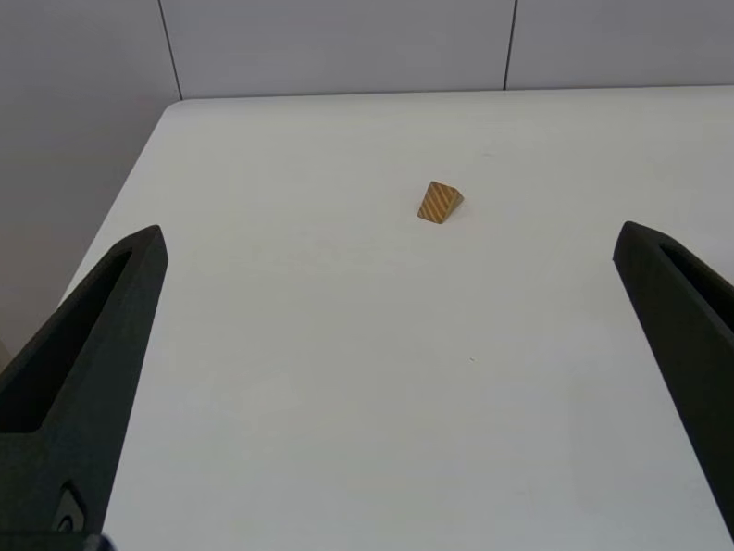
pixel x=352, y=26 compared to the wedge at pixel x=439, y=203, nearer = wedge at pixel x=439, y=203
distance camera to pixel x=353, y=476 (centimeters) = 35.1
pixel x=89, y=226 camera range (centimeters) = 86.7
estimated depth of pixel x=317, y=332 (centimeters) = 43.6
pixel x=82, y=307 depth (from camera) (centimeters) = 9.2
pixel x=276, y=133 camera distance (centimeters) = 65.8
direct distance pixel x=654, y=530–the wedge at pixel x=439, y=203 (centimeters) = 30.7
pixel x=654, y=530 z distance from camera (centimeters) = 32.7
